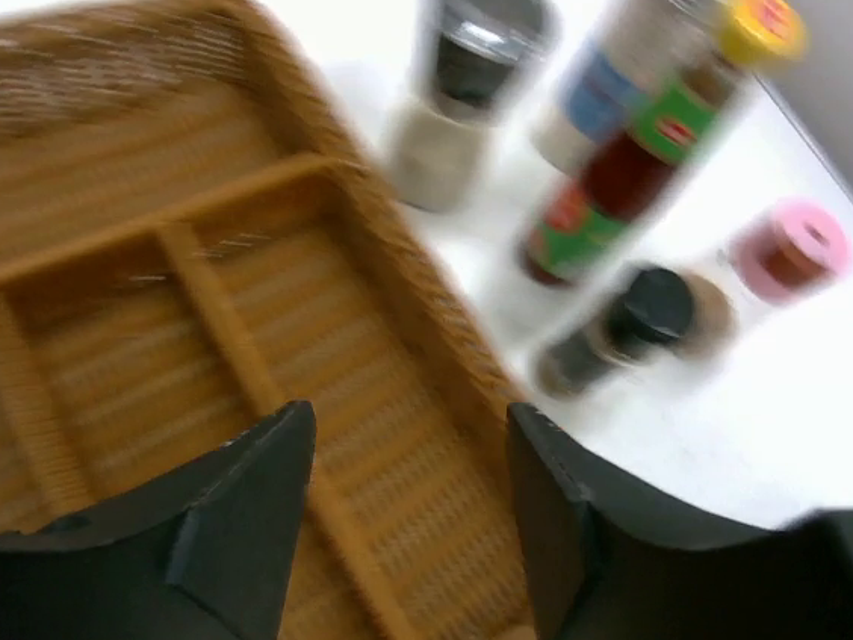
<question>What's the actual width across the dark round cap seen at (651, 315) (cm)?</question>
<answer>Around 4.4 cm across.</answer>
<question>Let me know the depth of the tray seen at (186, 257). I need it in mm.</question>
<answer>It's roughly 274 mm from the lens.</answer>
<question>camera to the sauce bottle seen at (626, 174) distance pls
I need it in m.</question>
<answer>Around 0.285 m.</answer>
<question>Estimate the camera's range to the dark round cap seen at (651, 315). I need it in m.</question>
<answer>Looks like 0.266 m.</answer>
